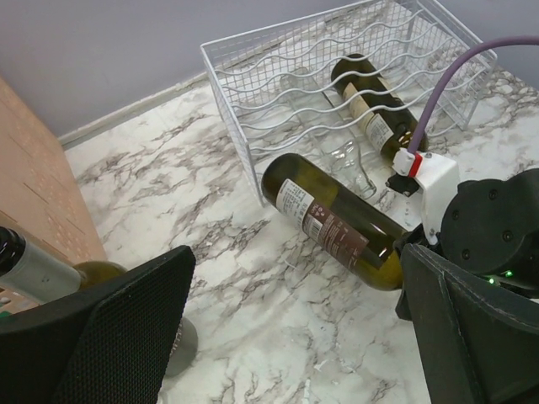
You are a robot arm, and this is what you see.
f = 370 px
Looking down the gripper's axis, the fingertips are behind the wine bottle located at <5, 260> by 2.4 centimetres.
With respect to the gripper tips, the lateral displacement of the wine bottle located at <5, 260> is 16.2 centimetres left.
